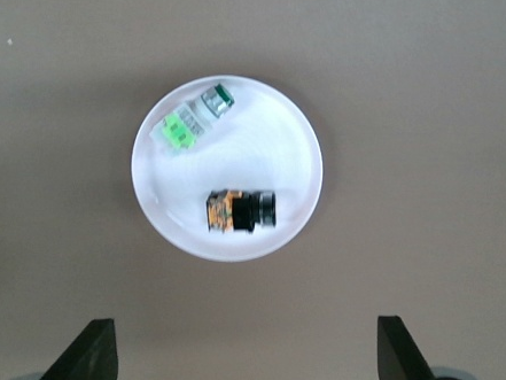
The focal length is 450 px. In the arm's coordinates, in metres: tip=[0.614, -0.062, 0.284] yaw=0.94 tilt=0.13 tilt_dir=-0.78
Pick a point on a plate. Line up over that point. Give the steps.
Plate: pixel (262, 147)
Spot straight below the gripper: (267, 154)
Error right in the image ~ -0.005 m
Error up in the image ~ 0.007 m
Image right, in the arm's axes = (cos(yaw), sin(yaw)) = (cos(0.94), sin(0.94)) = (0.590, 0.808)
Image up, in the arm's axes = (-sin(yaw), cos(yaw)) = (-0.808, 0.590)
Move = error right * image right + error up * image up = -0.005 * (0.590, 0.808) + 0.007 * (-0.808, 0.590) = (-0.009, 0.000) m
Goal = tip + move = (0.614, -0.062) + (-0.009, 0.000) = (0.605, -0.062) m
Length of the move = sqrt((-0.009)**2 + 0.000**2) = 0.009 m
Lined up before moving (within 0.02 m)? 0.009 < 0.02, so yes
